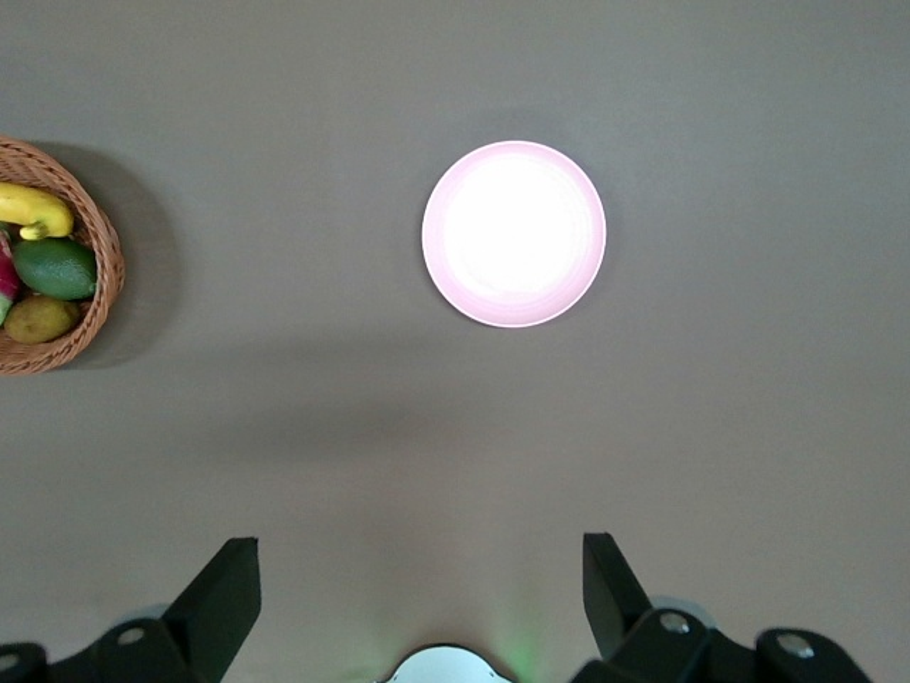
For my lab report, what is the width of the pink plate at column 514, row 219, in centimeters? 19.9 cm
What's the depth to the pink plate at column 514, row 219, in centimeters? 60.8 cm
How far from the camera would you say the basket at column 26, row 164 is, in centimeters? 55.7 cm
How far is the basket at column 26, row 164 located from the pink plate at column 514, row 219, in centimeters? 50.7 cm
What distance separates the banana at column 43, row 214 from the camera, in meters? 0.545 m
